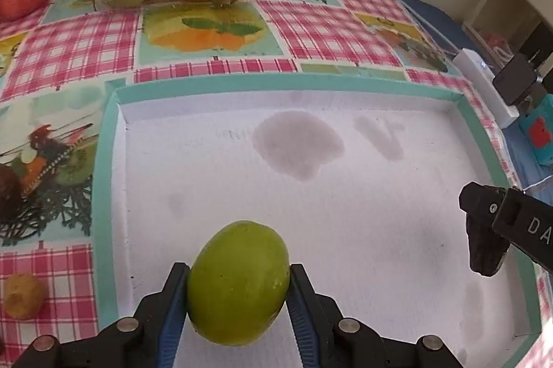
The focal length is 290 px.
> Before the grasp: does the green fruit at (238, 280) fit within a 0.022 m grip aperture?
no
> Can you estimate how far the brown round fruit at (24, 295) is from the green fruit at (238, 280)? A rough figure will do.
about 0.10 m
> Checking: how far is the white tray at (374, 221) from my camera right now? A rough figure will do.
about 0.16 m
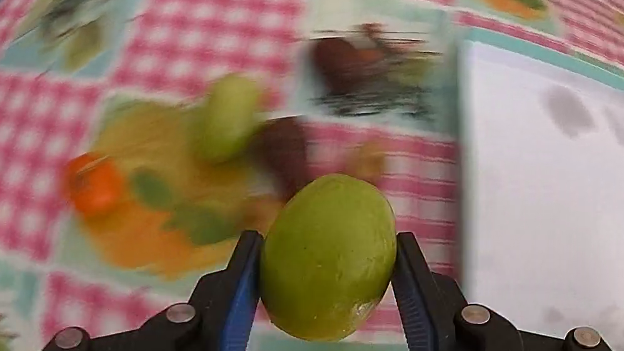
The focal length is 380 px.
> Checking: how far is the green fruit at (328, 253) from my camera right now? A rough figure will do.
about 0.09 m
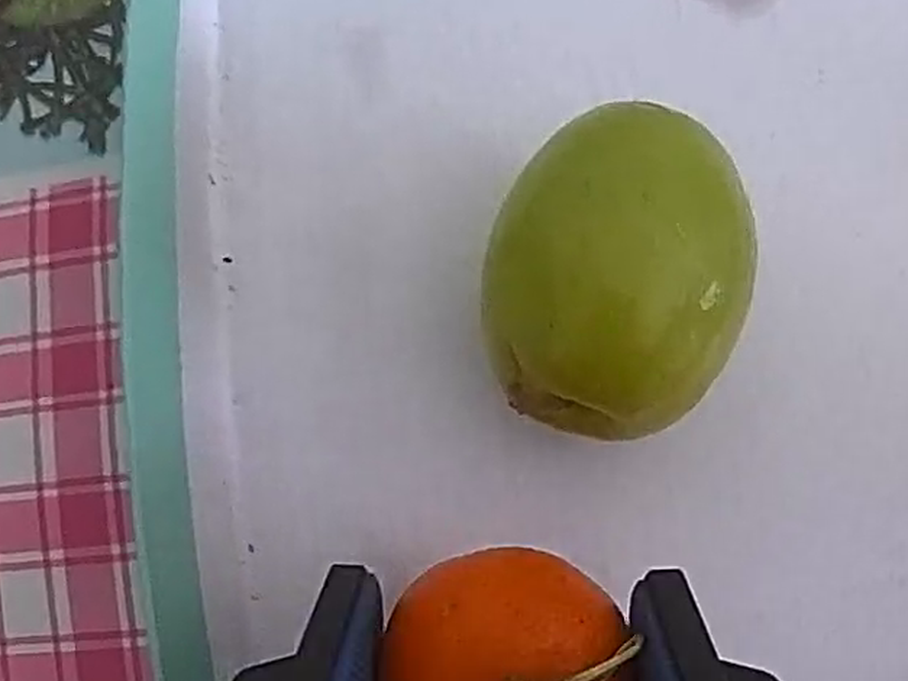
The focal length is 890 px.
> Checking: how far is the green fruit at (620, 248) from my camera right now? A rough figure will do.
about 0.11 m
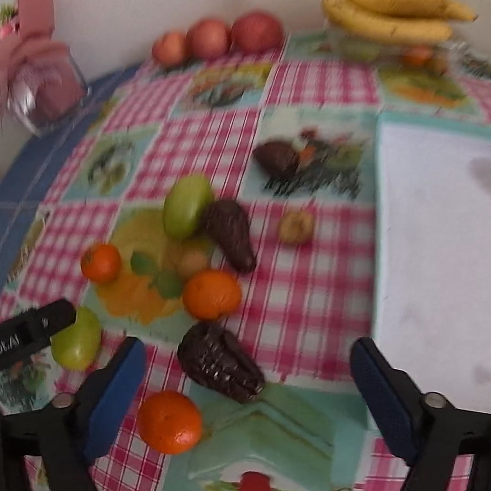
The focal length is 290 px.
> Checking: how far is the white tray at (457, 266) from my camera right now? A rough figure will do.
about 0.16 m
